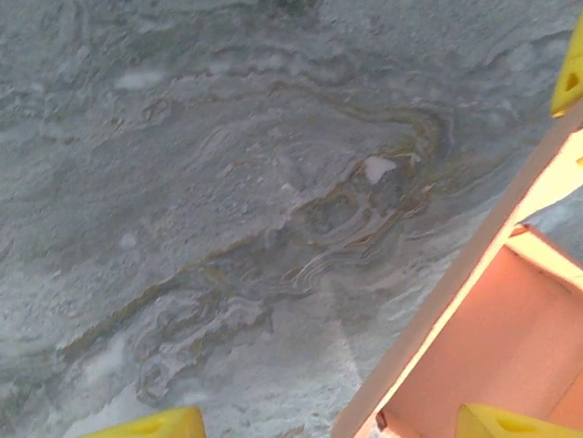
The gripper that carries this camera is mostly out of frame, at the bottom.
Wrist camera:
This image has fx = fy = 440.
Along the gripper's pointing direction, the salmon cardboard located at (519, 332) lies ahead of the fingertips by 7.1 inches.
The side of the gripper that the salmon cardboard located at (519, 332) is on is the right.
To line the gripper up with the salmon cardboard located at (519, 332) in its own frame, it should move 5.2 inches right and 3.8 inches down.
